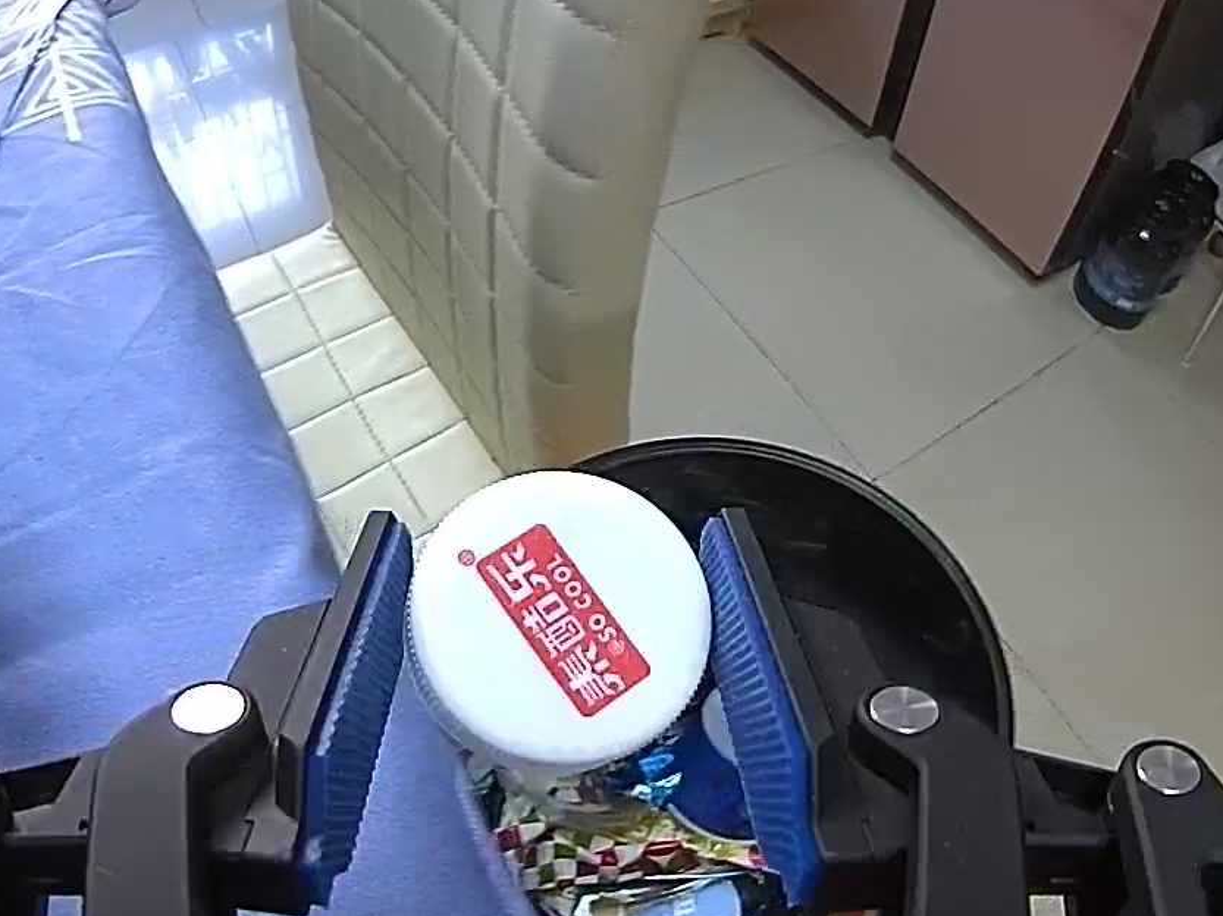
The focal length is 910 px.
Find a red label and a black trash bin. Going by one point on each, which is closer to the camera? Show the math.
Red label: at (543, 592), depth ≈ 11.0 cm
Black trash bin: at (846, 546), depth ≈ 36.3 cm
Compare the depths: 11.0 < 36.3
Closer: red label
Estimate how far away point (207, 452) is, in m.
0.276
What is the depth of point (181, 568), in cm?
24.6
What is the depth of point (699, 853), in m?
0.416
